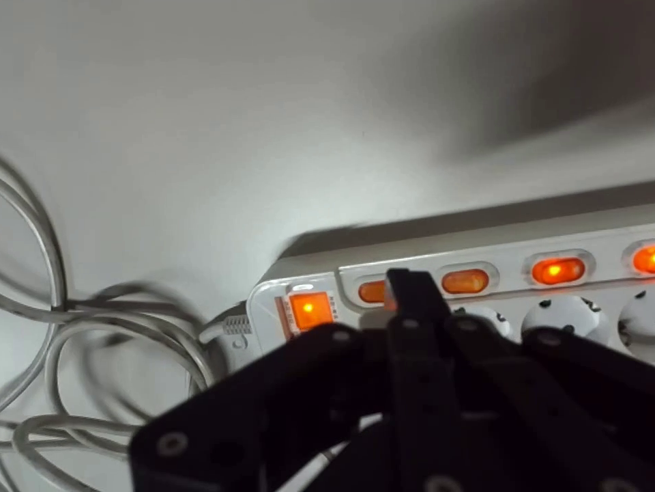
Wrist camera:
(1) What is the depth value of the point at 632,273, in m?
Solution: 0.227 meters or so.
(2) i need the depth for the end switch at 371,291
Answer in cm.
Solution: About 25.4 centimeters.
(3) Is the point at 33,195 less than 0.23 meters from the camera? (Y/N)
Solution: N
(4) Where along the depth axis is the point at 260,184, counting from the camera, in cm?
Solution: Looks like 28.8 centimeters.
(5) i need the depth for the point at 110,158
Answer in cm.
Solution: I'd estimate 30.4 centimeters.
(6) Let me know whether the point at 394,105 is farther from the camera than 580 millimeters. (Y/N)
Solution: N
